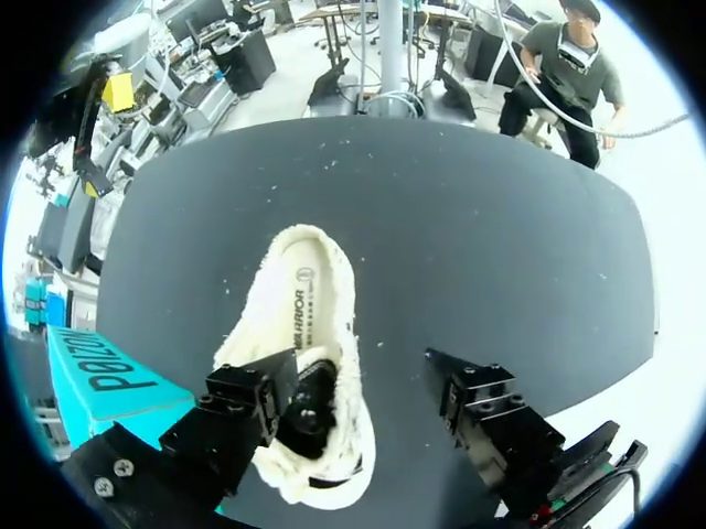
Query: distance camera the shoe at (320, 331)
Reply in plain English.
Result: The shoe at (320, 331) has a depth from the camera of 18.0 cm.
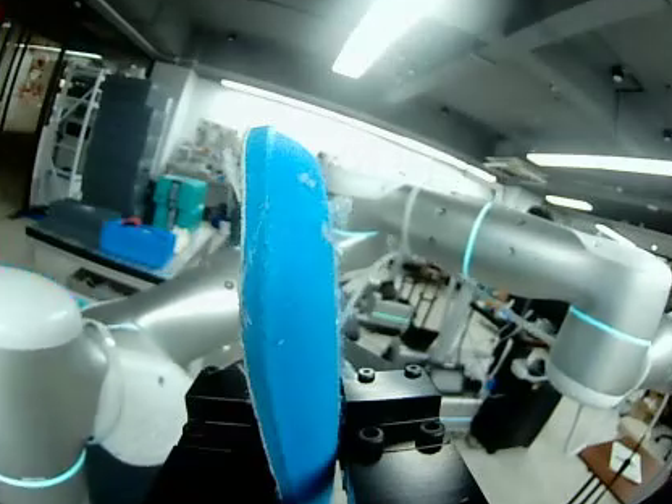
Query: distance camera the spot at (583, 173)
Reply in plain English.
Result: The spot at (583, 173) has a depth from the camera of 379.9 cm.
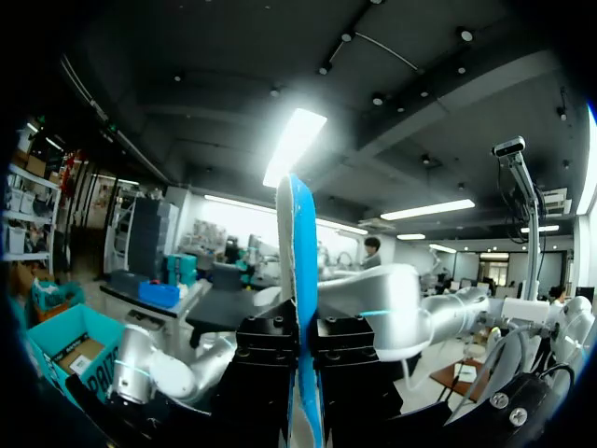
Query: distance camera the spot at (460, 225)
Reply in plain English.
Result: The spot at (460, 225) has a depth from the camera of 455.1 cm.
